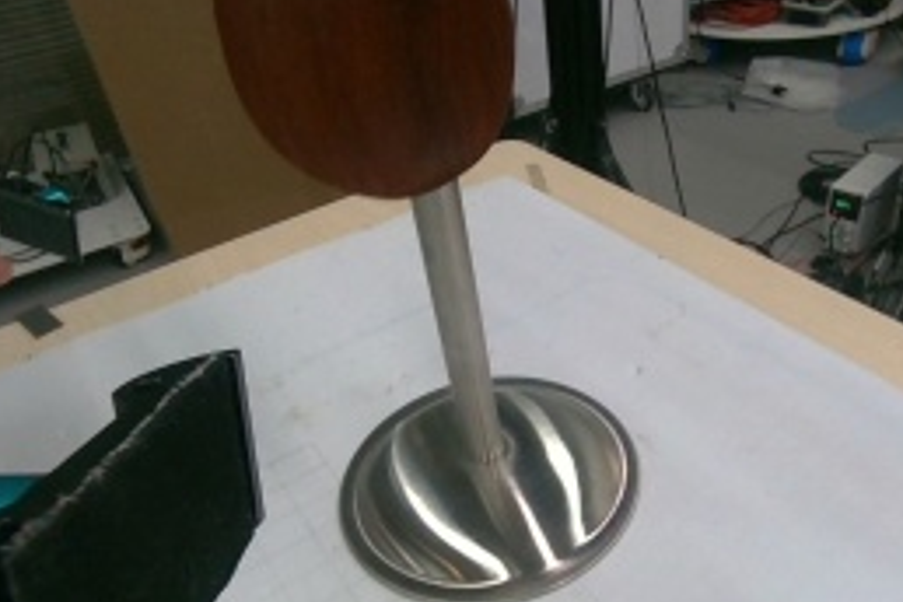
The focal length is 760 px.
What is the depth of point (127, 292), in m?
0.588
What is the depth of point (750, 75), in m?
2.528
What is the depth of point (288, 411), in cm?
43.5
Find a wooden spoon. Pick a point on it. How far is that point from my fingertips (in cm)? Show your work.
Where the fingertips would meet: at (592, 393), depth ≈ 11.2 cm
Wooden spoon: at (365, 12), depth ≈ 18.7 cm
Forward = object depth - fingertip depth = 18.7 - 11.2 = 7.5 cm
Right of the fingertips ≈ -5.0 cm
Down from the fingertips ≈ -9.0 cm
Straight-line distance = √(forward² + right² + down²) = √(7.5² + (-5.0)² + (-9.0)²) = 12.7 cm
